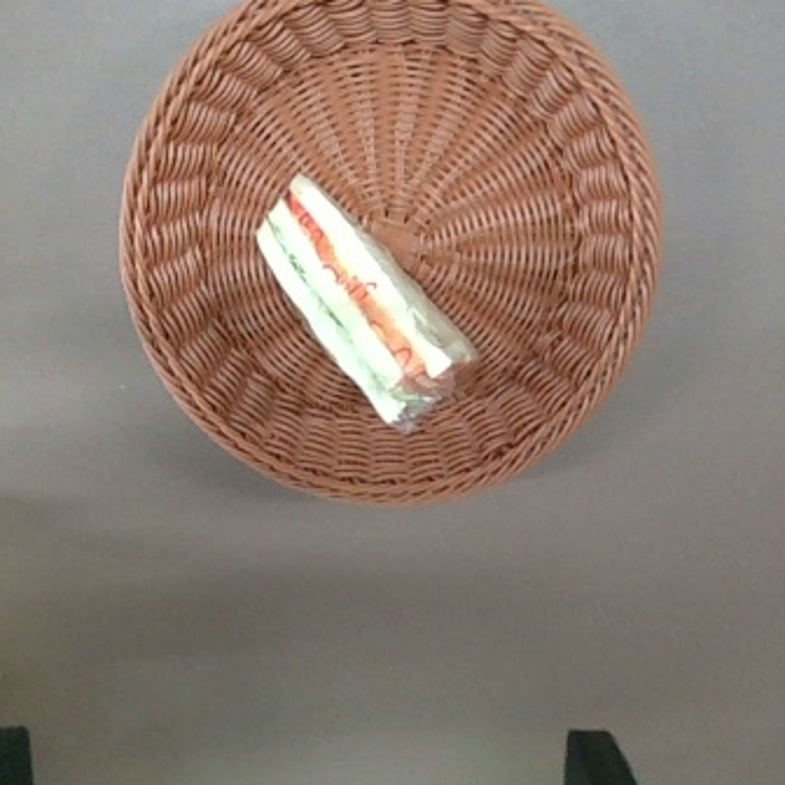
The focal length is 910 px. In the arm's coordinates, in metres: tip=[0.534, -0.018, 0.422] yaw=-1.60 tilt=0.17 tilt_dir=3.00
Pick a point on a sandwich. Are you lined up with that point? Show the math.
Sandwich: at (360, 297)
Where the gripper would land: (356, 351)
Error right in the image ~ 0.002 m
Error up in the image ~ 0.024 m
Image right, in the arm's axes = (cos(yaw), sin(yaw)) = (cos(-1.60), sin(-1.60)) = (-0.029, -1.000)
Image up, in the arm's axes = (-sin(yaw), cos(yaw)) = (1.000, -0.029)
Move = error right * image right + error up * image up = 0.002 * (-0.029, -1.000) + 0.024 * (1.000, -0.029) = (0.024, -0.003) m
Goal = tip + move = (0.534, -0.018) + (0.024, -0.003) = (0.558, -0.021) m
Distance to move = sqrt(0.024**2 + (-0.003)**2) = 0.024 m
Lined up (within 0.02 m)? 0.024 >= 0.02, so no
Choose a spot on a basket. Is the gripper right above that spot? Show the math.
Basket: at (206, 113)
Where the gripper would land: (356, 351)
Error right in the image ~ -0.080 m
Error up in the image ~ 0.116 m
Image right, in the arm's axes = (cos(yaw), sin(yaw)) = (cos(-1.60), sin(-1.60)) = (-0.029, -1.000)
Image up, in the arm's axes = (-sin(yaw), cos(yaw)) = (1.000, -0.029)
Move = error right * image right + error up * image up = -0.080 * (-0.029, -1.000) + 0.116 * (1.000, -0.029) = (0.118, 0.077) m
Goal = tip + move = (0.534, -0.018) + (0.118, 0.077) = (0.652, 0.059) m
Distance to move = sqrt(0.118**2 + 0.077**2) = 0.141 m
Lined up (within 0.02 m)? 0.141 >= 0.02, so no
